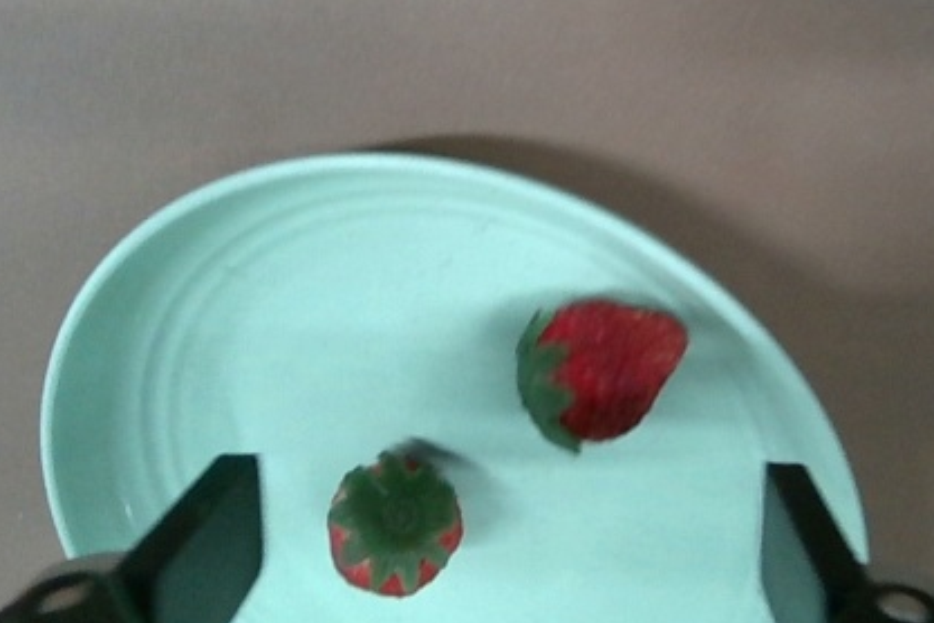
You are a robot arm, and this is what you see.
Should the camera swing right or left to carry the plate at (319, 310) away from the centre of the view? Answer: Right
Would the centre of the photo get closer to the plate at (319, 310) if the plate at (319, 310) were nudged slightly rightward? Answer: Yes
